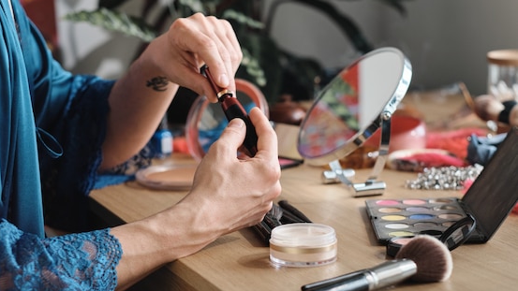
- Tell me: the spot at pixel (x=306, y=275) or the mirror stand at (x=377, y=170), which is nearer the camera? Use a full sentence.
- Measured from the camera, the closer of the spot at pixel (x=306, y=275) and the mirror stand at (x=377, y=170) is the spot at pixel (x=306, y=275).
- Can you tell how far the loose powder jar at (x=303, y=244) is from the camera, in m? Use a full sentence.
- Seen from the camera, the loose powder jar at (x=303, y=244) lies at a depth of 1.2 m.
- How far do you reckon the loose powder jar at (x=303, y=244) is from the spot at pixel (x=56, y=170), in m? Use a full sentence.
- Between the loose powder jar at (x=303, y=244) and the spot at pixel (x=56, y=170), the distance is 0.5 m.
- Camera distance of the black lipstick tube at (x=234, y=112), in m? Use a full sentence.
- Looking through the camera, the black lipstick tube at (x=234, y=112) is about 1.3 m away.
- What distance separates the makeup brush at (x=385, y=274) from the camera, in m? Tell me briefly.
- The depth of the makeup brush at (x=385, y=274) is 1.1 m.
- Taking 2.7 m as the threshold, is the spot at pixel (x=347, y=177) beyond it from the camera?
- No
